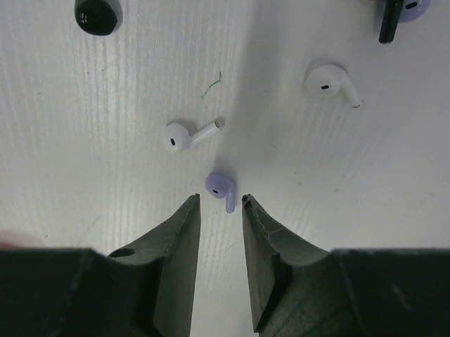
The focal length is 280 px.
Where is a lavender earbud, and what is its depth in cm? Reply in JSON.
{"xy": [221, 187], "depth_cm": 16.8}
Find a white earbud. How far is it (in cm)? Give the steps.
Location: (328, 80)
Edge pixels: (332, 94), (341, 68)
Apparent size = √((341 − 332)² + (94 − 68)²) = 28 px
Actual size ≈ 1.3 cm
Depth = focal length × actual size / apparent size = 280 × 1.3 / 28 = 13.0 cm
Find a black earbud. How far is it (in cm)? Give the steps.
Location: (97, 17)
Edge pixels: (75, 17), (121, 17)
Apparent size = 121 − 75 = 46 px
Actual size ≈ 1.9 cm
Depth = focal length × actual size / apparent size = 280 × 1.9 / 46 = 11.6 cm
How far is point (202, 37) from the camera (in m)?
0.13
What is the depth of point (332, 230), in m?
0.20
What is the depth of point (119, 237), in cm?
20.6
